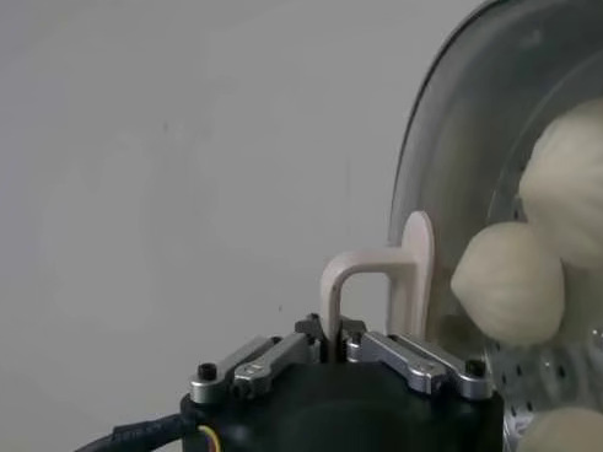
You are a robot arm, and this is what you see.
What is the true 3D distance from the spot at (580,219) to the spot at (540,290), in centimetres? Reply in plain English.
roughly 7.8 cm

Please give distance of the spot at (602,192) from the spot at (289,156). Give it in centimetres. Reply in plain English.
They're about 36.3 cm apart.

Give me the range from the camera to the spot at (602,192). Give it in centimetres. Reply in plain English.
That's 15.3 cm.

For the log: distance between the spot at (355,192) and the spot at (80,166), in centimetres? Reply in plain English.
approx 33.3 cm

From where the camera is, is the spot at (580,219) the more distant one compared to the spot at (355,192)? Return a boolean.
false

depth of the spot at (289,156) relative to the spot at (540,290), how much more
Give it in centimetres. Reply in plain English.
About 25.9 cm.

